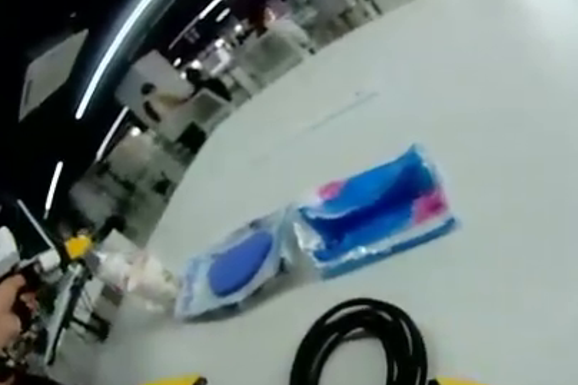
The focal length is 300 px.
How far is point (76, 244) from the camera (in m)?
0.35
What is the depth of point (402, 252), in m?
0.23
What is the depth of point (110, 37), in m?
2.75
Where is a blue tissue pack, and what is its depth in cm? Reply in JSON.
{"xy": [366, 216], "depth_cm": 25.7}
